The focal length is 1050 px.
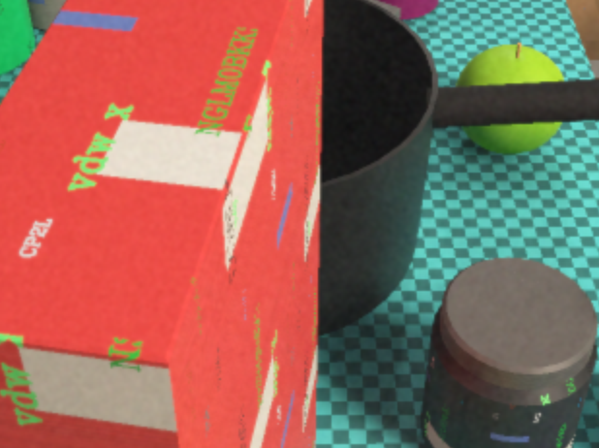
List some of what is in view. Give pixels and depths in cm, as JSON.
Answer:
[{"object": "box", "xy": [132, 288], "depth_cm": 21.0}]

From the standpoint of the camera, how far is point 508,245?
2.107ft

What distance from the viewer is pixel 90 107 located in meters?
0.252

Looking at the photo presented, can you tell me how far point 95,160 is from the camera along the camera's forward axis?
23.8 centimetres

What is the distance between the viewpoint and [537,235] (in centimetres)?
64.8

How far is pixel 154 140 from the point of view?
24.3 cm

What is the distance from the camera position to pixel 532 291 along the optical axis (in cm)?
48.6
